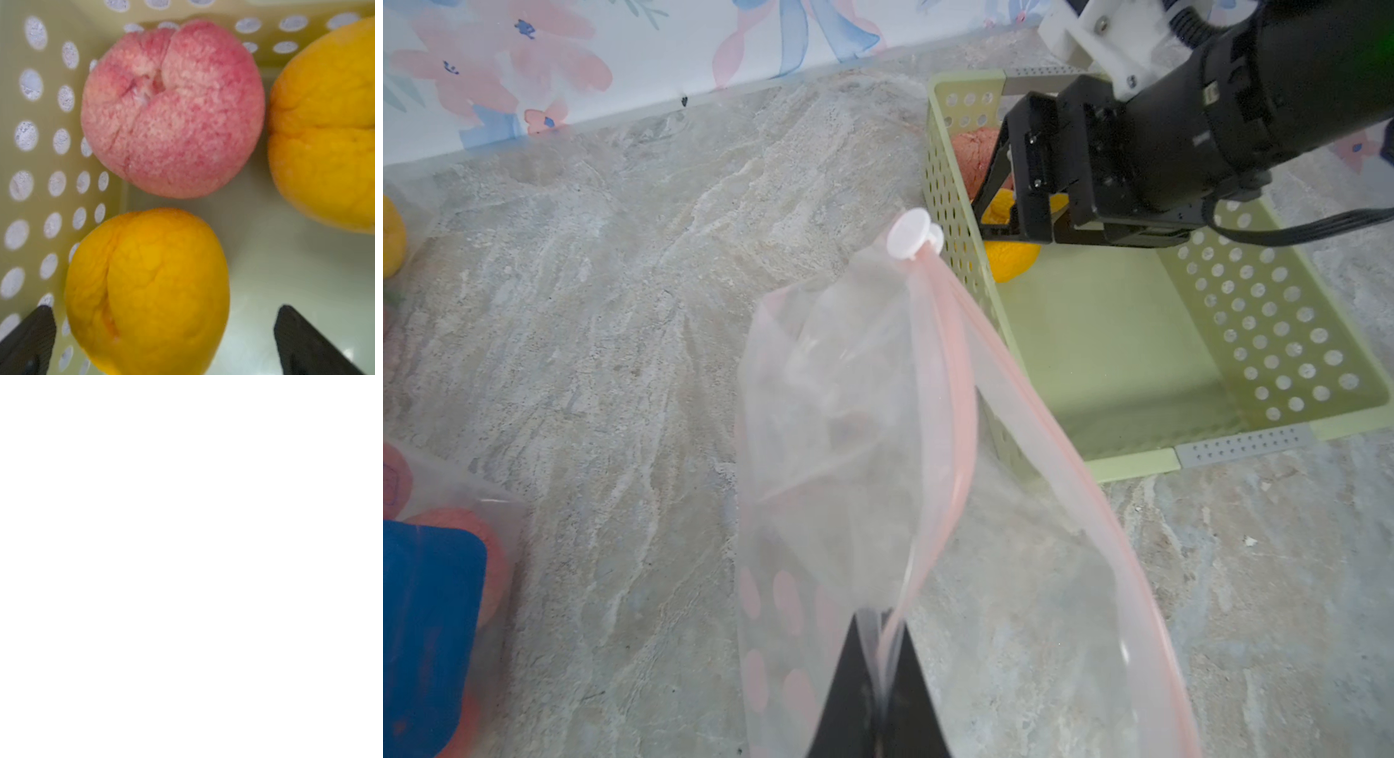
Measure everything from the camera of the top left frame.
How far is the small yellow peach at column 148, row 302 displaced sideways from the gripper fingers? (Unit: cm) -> Probably 0.7cm to the left.
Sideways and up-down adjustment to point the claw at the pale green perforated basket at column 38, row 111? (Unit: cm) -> 4.4cm to the left and 6.6cm up.
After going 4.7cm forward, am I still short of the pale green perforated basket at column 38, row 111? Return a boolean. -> False
